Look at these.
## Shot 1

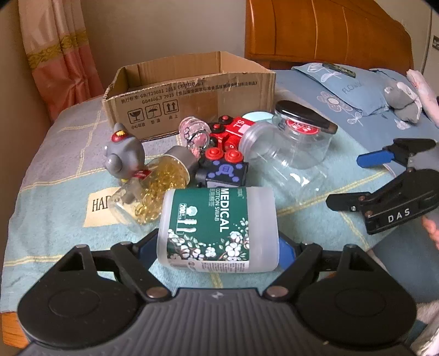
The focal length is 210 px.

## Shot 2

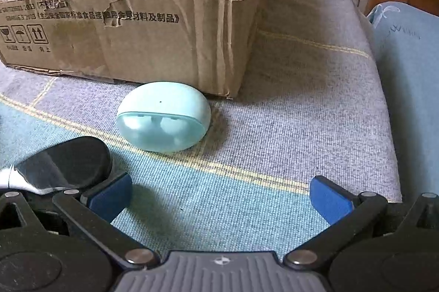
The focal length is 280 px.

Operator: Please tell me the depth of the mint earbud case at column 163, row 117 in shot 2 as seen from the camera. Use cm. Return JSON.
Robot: {"estimate_cm": 15.9}
